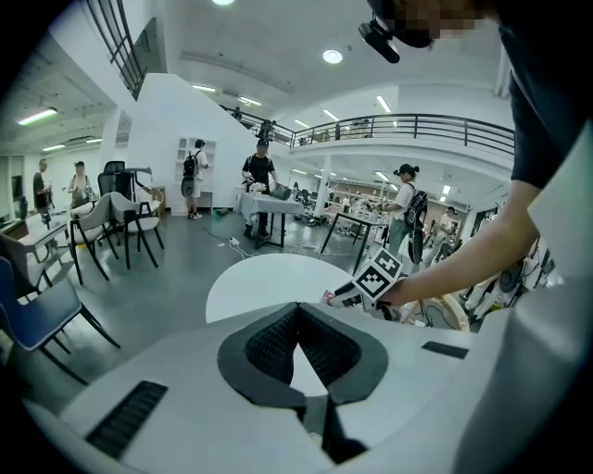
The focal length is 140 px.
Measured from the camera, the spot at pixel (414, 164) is 120 in away.
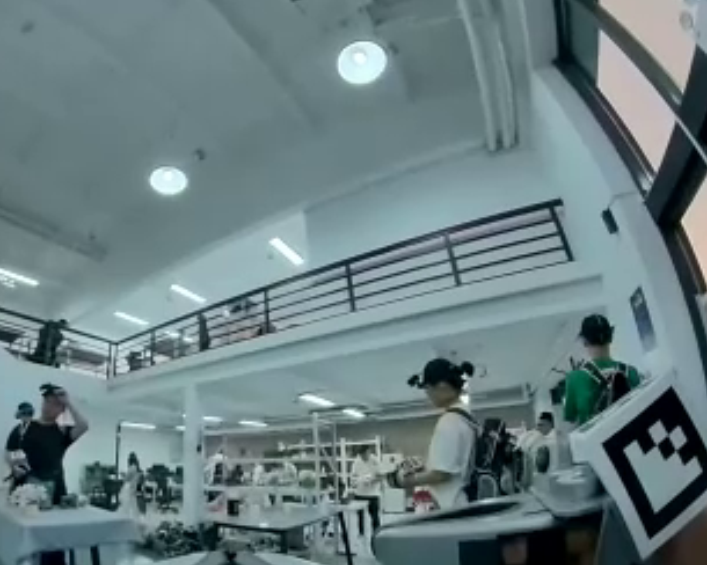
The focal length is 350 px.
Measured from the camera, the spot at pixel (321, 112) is 218 in away.
